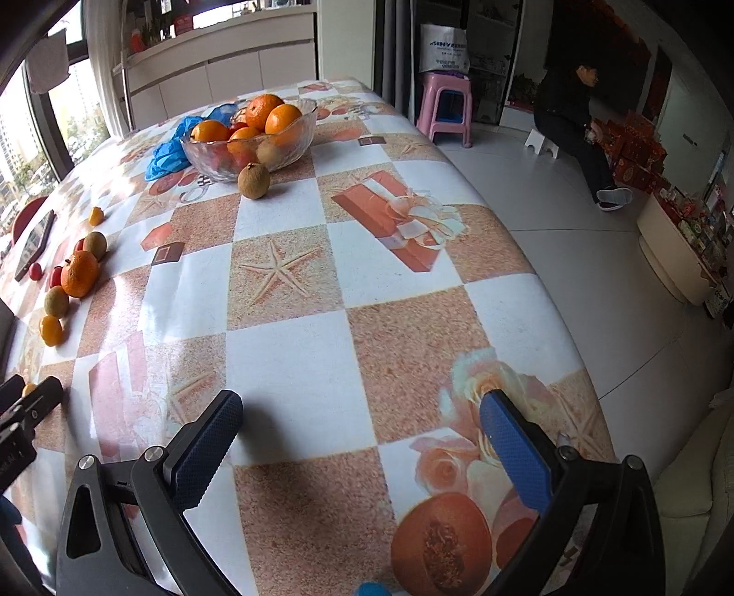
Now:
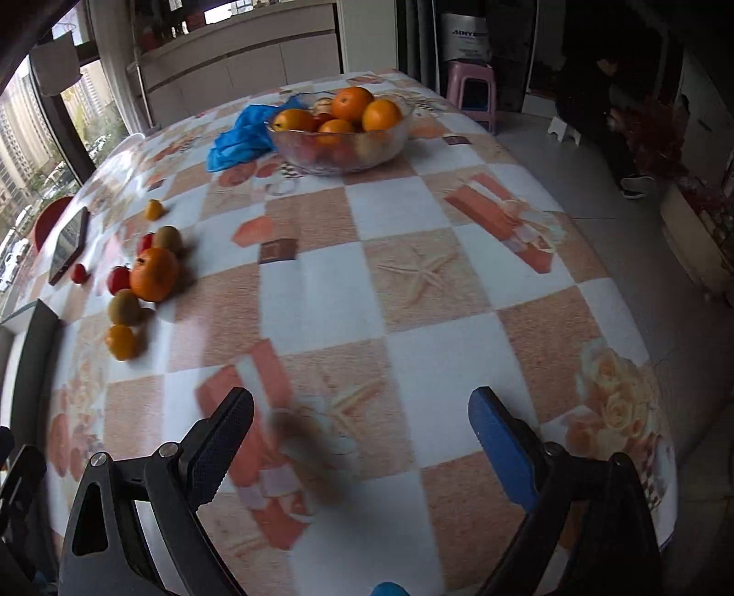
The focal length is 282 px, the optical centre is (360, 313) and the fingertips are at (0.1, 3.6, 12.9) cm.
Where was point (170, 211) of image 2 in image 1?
[109, 217]
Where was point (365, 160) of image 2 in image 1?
[265, 165]
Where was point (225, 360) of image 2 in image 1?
[111, 347]
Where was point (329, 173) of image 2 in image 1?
[231, 180]
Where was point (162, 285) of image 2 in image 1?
[83, 283]
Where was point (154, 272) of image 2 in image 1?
[75, 272]
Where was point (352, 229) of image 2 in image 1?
[230, 231]
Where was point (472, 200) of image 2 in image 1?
[361, 198]
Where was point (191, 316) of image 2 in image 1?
[98, 310]
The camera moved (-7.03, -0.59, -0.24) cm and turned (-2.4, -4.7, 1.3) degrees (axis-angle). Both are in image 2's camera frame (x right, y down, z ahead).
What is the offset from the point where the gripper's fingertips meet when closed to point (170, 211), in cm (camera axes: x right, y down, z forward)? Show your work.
Match in image 1: (109, 217)
Lens distortion: too large to triangulate
Depth by eye ≈ 21.9 cm
Right of the camera ≈ -18.7 cm
Down from the camera ≈ -10.0 cm
From the fingertips = (right, down, depth) - fingertips = (-18.7, -10.0, 21.9) - (0.1, 3.6, 12.9) = (-18.8, -13.6, 9.0) cm
Between the fingers? no
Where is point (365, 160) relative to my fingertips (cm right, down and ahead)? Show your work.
Match in image 1: (265, 165)
Lens distortion: too large to triangulate
Depth by eye ≈ 19.7 cm
Right of the camera ≈ 0.4 cm
Down from the camera ≈ -11.9 cm
From the fingertips = (right, down, depth) - fingertips = (0.4, -11.9, 19.7) - (0.1, 3.6, 12.9) = (0.3, -15.5, 6.8) cm
Between the fingers? no
